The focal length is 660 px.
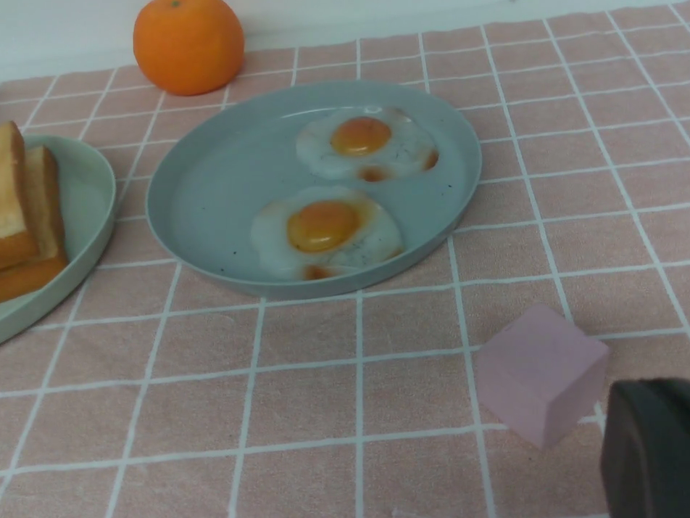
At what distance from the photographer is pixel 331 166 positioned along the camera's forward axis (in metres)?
0.39

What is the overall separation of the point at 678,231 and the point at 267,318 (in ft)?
0.67

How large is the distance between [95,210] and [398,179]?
0.573 feet

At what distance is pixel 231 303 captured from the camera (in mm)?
328

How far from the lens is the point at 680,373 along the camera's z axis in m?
0.26

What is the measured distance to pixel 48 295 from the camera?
32.8 cm

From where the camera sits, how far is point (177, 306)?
1.088 ft

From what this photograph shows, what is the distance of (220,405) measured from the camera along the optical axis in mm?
284

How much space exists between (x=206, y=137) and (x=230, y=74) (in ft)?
0.30

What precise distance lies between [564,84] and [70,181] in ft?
1.05

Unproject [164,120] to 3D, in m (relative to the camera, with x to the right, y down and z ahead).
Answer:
(-0.125, -0.096, 0.469)

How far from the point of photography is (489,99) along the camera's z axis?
431 millimetres

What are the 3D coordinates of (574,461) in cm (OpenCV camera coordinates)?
(8.5, 7.5, 23.8)

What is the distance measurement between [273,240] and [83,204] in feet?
0.41

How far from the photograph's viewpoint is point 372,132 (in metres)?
0.40

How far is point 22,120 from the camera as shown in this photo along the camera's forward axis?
0.50m

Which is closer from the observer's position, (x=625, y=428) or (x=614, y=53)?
(x=625, y=428)

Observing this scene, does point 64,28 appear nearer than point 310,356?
No

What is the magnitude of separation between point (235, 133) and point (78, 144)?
0.306ft

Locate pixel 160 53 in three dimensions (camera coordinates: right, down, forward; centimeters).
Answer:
(-12.4, -13.9, 46.0)

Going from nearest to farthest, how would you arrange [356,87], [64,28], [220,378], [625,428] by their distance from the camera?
[625,428]
[220,378]
[356,87]
[64,28]

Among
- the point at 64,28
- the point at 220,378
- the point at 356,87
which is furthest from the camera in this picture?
the point at 64,28

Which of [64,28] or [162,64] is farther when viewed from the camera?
[64,28]
